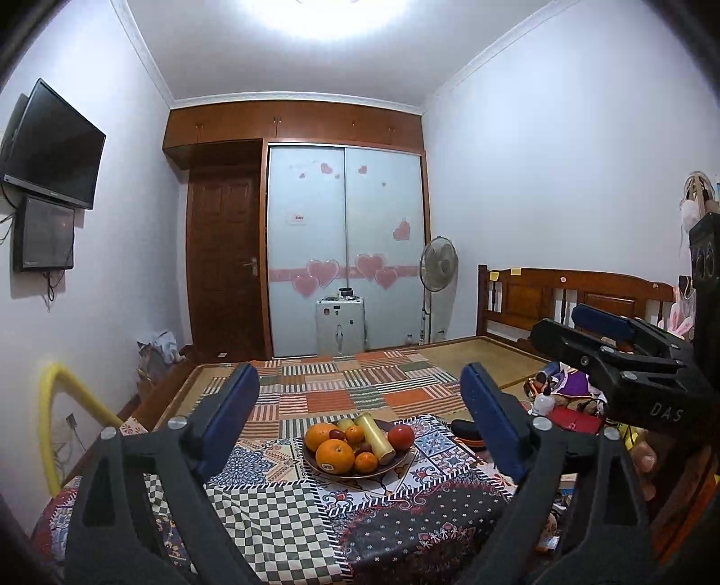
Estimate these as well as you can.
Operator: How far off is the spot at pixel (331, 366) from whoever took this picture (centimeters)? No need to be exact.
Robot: roughly 143 centimeters
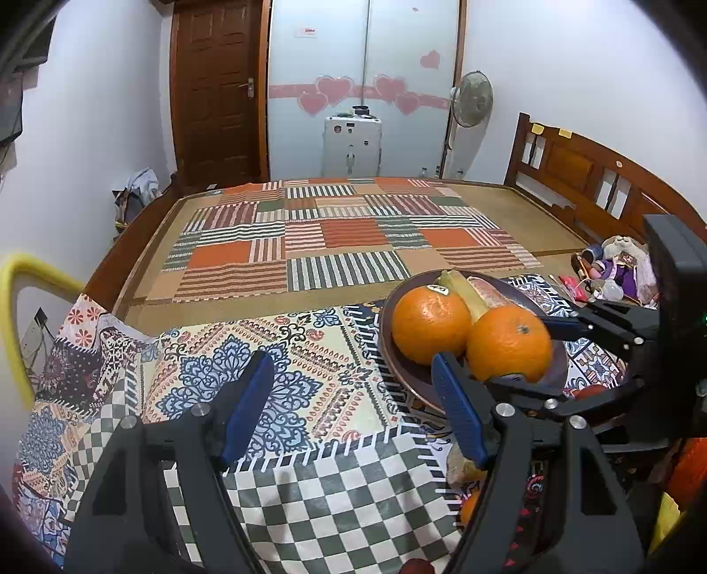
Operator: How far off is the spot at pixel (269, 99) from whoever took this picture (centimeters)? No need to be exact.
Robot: roughly 152 centimeters
